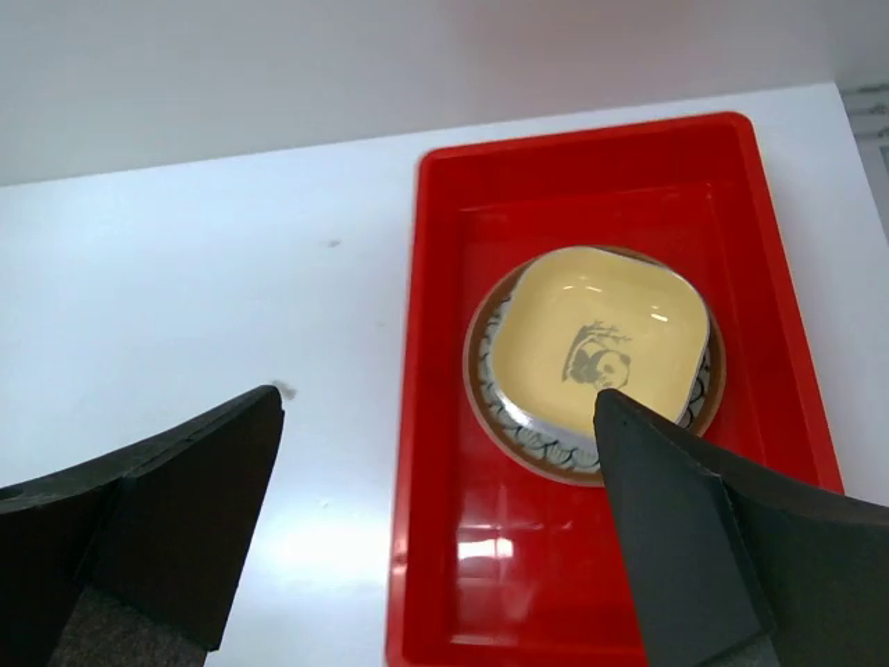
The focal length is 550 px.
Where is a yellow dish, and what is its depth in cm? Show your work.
Location: (597, 320)
Opposite edges: (505, 317), (693, 380)
Size in pixels = √((693 − 505)² + (380 − 317)²) = 198 px
Real size ≈ 14.6 cm
Distance from the camera = focal length × real size / size in pixels = 550 × 14.6 / 198 = 40.6 cm
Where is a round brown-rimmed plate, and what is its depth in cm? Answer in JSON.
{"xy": [553, 459], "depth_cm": 41.6}
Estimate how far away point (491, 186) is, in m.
0.537
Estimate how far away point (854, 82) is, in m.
0.546
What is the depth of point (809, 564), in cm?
5.8
